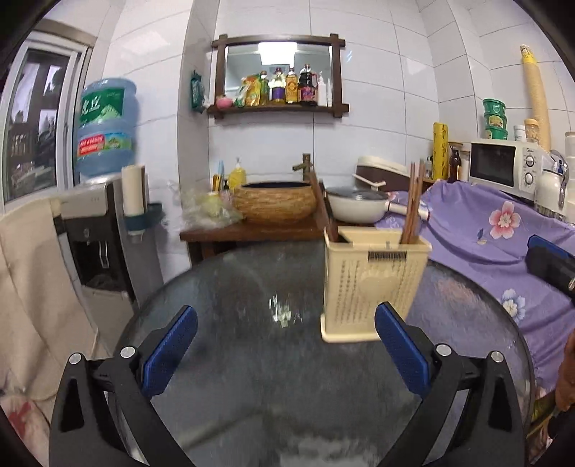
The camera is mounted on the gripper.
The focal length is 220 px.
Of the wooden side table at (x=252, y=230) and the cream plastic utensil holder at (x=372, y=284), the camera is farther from the wooden side table.
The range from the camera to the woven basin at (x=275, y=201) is 816 mm.
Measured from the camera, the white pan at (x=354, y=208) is 823 mm away.
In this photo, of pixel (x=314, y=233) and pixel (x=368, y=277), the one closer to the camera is pixel (x=368, y=277).
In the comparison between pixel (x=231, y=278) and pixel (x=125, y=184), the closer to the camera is pixel (x=231, y=278).
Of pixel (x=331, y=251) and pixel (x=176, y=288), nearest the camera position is pixel (x=331, y=251).
